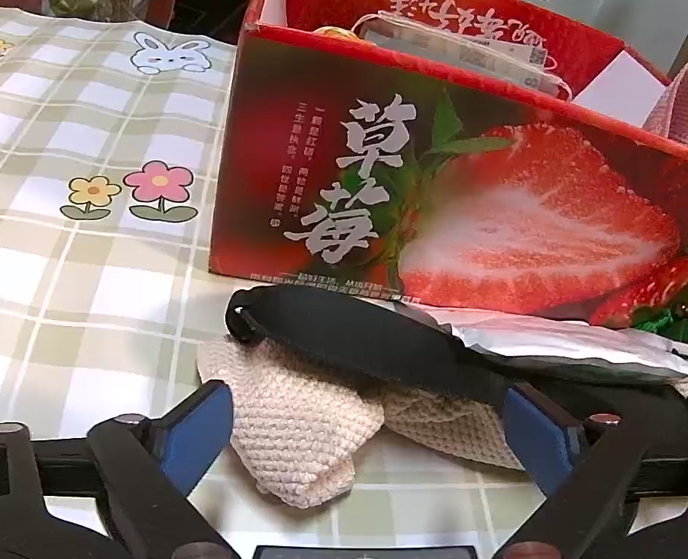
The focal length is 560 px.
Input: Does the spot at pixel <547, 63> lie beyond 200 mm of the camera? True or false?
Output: true
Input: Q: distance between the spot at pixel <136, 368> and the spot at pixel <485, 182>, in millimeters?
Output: I'd say 171 mm.
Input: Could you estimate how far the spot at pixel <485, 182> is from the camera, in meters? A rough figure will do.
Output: 0.24 m.
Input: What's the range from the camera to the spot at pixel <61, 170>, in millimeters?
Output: It's about 299 mm away.
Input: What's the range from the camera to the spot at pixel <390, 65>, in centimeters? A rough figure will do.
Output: Maybe 20 cm.
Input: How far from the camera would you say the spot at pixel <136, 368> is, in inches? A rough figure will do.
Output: It's about 9 in away.
